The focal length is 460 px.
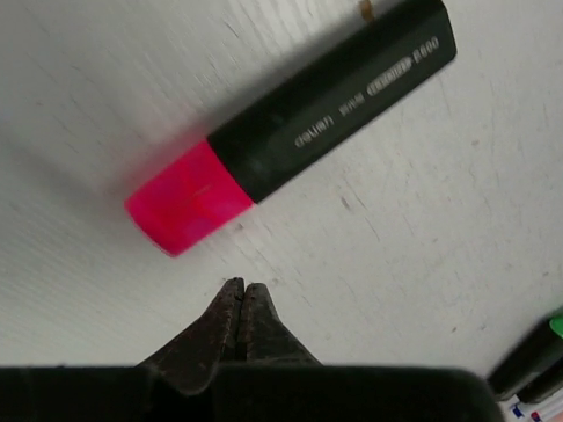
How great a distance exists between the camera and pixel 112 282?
16.1 cm

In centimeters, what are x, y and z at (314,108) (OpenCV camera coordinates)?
(0.9, -2.8, 12.7)

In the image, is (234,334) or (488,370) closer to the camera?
(234,334)

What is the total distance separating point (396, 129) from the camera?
158mm

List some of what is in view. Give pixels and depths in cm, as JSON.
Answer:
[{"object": "black highlighter", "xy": [334, 95], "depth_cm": 12.7}]

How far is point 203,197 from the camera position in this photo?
13.3cm

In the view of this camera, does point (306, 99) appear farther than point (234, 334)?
Yes

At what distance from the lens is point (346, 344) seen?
9.01 inches

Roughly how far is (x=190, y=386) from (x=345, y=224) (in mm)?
122

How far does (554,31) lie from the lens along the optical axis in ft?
0.501

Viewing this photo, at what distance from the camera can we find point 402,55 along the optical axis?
0.128 m

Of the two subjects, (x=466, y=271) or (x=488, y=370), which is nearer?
(x=466, y=271)

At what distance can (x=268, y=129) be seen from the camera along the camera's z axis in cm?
12.7

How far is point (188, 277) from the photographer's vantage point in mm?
170

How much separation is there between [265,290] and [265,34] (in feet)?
0.234

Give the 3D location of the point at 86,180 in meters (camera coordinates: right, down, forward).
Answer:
(-0.059, -0.009, 0.135)

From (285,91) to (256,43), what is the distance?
0.049ft
